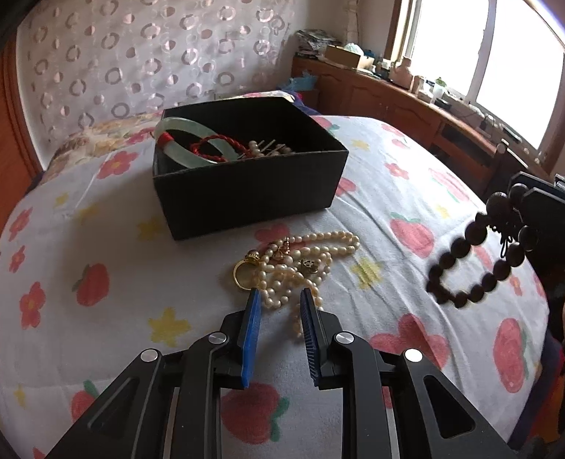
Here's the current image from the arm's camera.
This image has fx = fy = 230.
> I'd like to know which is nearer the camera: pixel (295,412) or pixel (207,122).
Pixel (295,412).
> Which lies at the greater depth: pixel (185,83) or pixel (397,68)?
Pixel (185,83).
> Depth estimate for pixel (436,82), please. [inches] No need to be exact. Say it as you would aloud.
Forty inches.
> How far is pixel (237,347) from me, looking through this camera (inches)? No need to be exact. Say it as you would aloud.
Three inches.
